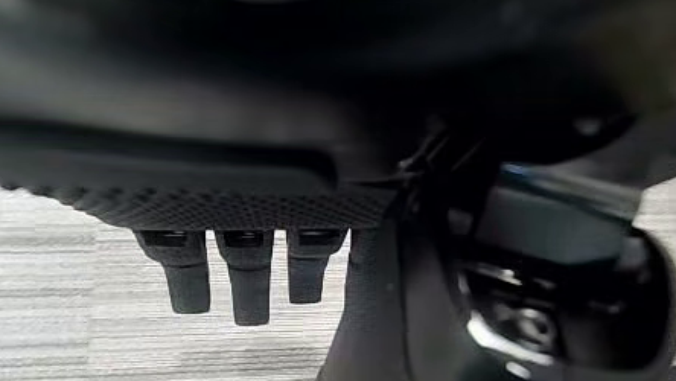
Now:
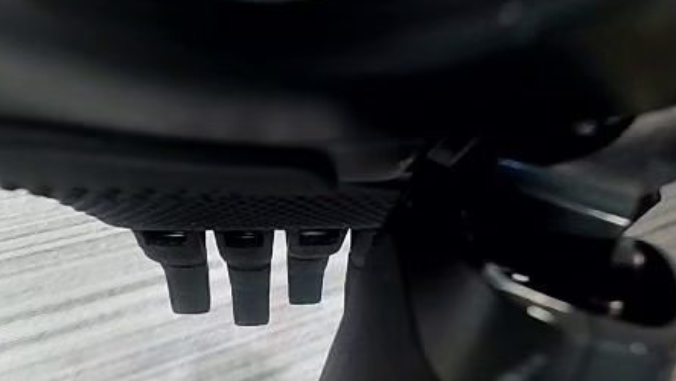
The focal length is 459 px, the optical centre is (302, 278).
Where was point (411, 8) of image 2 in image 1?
on the gripper
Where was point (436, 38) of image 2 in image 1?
on the gripper
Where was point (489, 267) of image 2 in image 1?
on the gripper
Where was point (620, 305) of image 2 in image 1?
on the gripper
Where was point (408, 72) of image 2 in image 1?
on the gripper
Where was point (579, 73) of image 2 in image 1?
on the gripper
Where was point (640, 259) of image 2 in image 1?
on the gripper
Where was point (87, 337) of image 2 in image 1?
hidden
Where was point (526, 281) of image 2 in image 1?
on the gripper
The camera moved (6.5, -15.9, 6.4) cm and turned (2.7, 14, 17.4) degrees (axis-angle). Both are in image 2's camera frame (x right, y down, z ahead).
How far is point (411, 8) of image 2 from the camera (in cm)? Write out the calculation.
In image 1: it moves with the camera, so can't triangulate
Depth by eye ~ 4.6 cm
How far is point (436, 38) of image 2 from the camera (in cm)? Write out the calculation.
In image 1: it moves with the camera, so can't triangulate
Depth by eye ~ 4.9 cm
